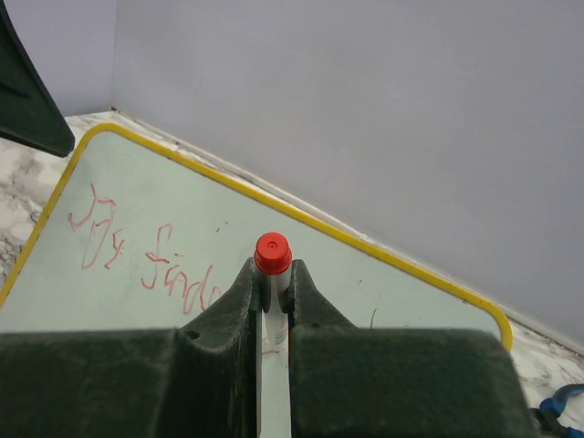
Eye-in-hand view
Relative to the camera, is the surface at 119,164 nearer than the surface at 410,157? Yes.
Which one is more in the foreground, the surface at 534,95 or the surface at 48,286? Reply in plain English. the surface at 48,286
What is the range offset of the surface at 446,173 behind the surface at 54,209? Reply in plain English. My estimate is 13.4 inches.
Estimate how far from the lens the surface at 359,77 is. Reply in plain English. 22.7 inches, roughly.
